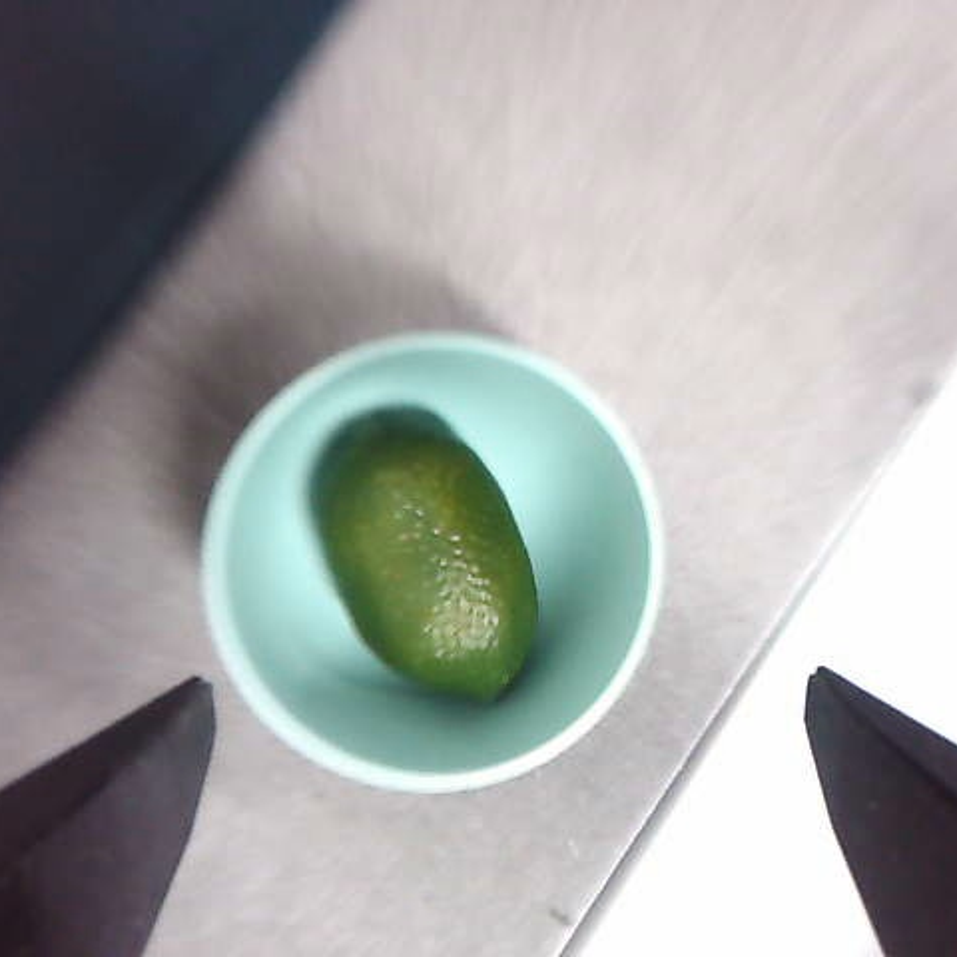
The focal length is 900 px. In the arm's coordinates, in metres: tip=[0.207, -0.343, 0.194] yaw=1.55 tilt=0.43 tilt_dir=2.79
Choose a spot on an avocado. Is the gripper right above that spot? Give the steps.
Avocado: at (427, 567)
Going straight down, the gripper lands at: (452, 610)
Offset right in the picture ≈ -0.007 m
Offset up in the picture ≈ 0.012 m
Picture right, in the arm's axes = (cos(yaw), sin(yaw)) = (cos(1.55), sin(1.55)) = (0.021, 1.000)
Picture up, in the arm's axes = (-sin(yaw), cos(yaw)) = (-1.000, 0.021)
Move = offset right × picture right + offset up × picture up = -0.007 × (0.021, 1.000) + 0.012 × (-1.000, 0.021) = (-0.012, -0.007) m
New position = tip + move = (0.207, -0.343) + (-0.012, -0.007) = (0.195, -0.350) m
Distance to move = √((-0.012)² + (-0.007)²) = 0.014 m
Lined up (within 0.02 m)? 0.014 < 0.02, so yes
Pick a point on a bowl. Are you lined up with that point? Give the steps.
Bowl: at (569, 467)
Going straight down, the gripper lands at: (452, 610)
Offset right in the picture ≈ 0.035 m
Offset up in the picture ≈ 0.040 m
Picture right, in the arm's axes = (cos(yaw), sin(yaw)) = (cos(1.55), sin(1.55)) = (0.021, 1.000)
Picture up, in the arm's axes = (-sin(yaw), cos(yaw)) = (-1.000, 0.021)
Move = offset right × picture right + offset up × picture up = 0.035 × (0.021, 1.000) + 0.040 × (-1.000, 0.021) = (-0.039, 0.036) m
New position = tip + move = (0.207, -0.343) + (-0.039, 0.036) = (0.168, -0.307) m
Distance to move = √((-0.039)² + 0.036²) = 0.053 m
Lined up (within 0.02 m)? 0.053 ≥ 0.02, so no
